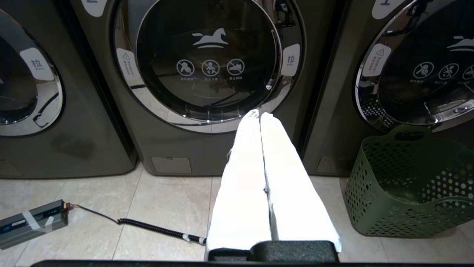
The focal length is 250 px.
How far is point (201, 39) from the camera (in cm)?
65.8
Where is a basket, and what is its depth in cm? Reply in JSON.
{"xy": [407, 193], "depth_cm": 102.9}
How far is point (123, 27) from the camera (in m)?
0.616
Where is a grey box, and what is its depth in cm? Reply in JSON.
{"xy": [33, 222], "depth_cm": 90.5}
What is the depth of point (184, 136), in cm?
90.5
